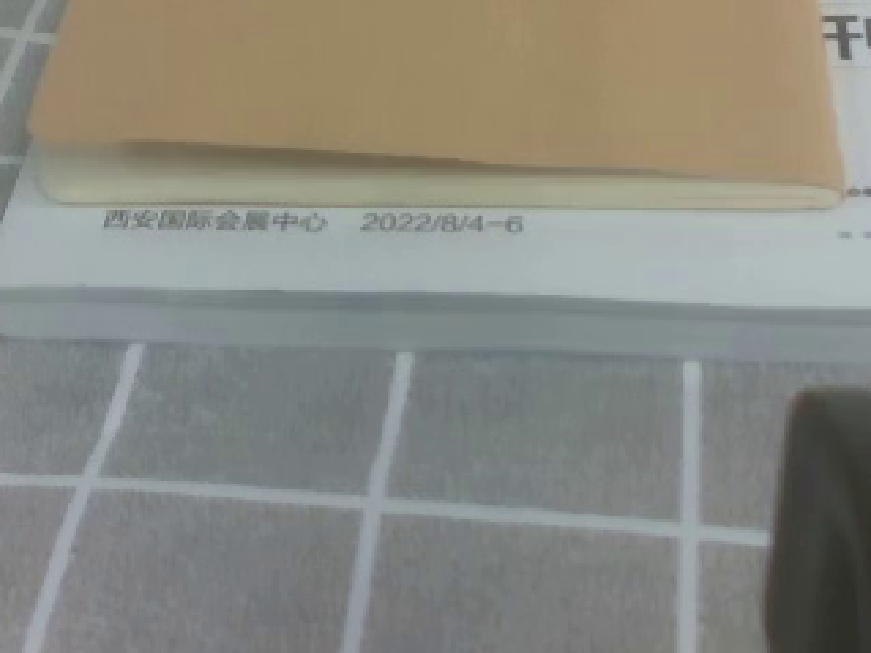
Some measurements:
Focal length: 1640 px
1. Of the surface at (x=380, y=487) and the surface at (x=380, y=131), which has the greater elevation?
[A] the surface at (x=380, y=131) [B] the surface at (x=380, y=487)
A
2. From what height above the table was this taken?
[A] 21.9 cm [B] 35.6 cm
A
